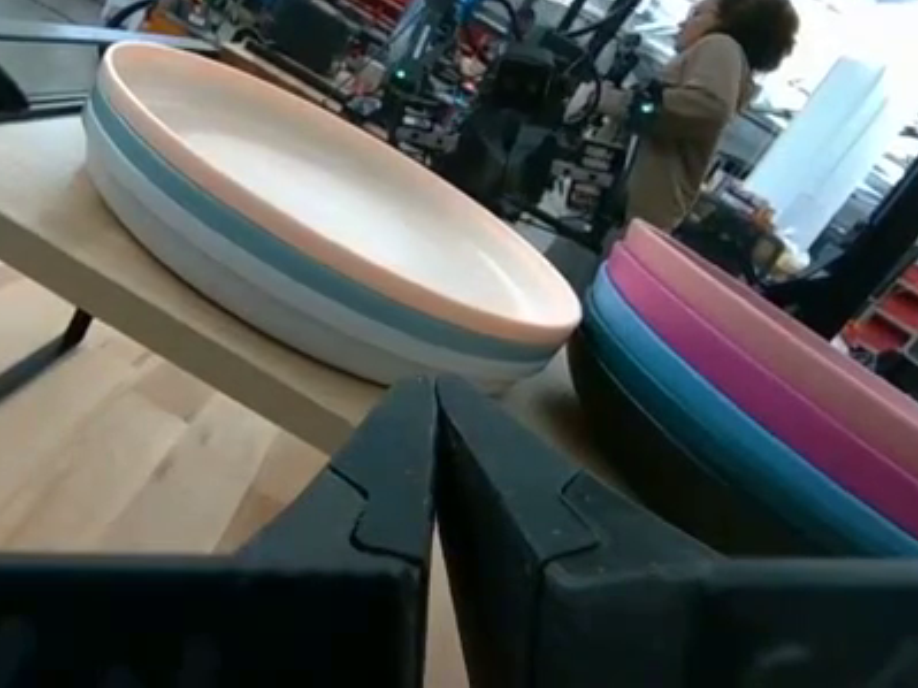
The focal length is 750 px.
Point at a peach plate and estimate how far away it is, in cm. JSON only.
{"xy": [314, 180], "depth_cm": 34.8}
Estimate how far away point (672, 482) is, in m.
0.223
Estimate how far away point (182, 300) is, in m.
0.206
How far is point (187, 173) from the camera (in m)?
0.194
